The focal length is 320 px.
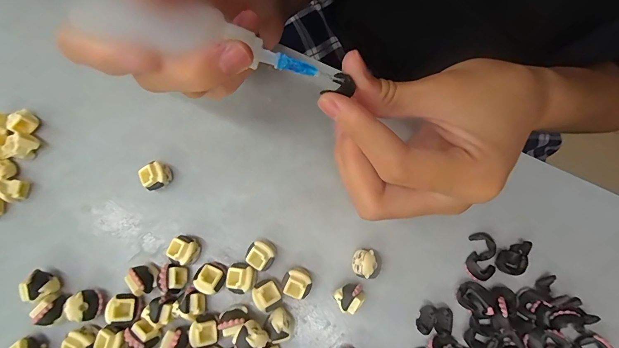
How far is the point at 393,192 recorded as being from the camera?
0.484 feet

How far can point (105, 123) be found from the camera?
208 millimetres

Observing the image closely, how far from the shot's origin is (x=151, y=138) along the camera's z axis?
20.6cm

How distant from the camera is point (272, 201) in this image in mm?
199

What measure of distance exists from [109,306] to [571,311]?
9.90 inches

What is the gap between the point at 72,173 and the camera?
201 millimetres

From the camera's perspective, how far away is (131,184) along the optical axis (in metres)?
0.20

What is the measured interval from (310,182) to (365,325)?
0.289 ft

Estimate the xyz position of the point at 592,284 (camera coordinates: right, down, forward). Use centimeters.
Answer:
(16.7, 6.5, 19.0)

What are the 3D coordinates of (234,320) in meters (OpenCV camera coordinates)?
(-0.040, 0.077, 0.170)

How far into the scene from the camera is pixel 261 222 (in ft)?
0.64

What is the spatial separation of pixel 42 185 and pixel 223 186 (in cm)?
11.2

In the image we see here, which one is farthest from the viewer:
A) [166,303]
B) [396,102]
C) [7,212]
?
[7,212]

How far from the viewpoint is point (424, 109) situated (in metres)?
0.15

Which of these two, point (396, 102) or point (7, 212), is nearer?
point (396, 102)

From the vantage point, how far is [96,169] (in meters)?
0.20

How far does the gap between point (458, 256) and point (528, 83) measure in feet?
0.34

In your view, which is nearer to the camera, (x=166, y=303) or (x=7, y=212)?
(x=166, y=303)

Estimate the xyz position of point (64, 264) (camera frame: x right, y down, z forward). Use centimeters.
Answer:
(-14.4, 5.3, 19.0)

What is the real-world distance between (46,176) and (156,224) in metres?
0.08

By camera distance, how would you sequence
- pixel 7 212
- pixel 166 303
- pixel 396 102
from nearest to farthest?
pixel 396 102 → pixel 166 303 → pixel 7 212

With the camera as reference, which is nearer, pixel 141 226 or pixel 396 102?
pixel 396 102

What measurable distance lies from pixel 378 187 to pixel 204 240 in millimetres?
111
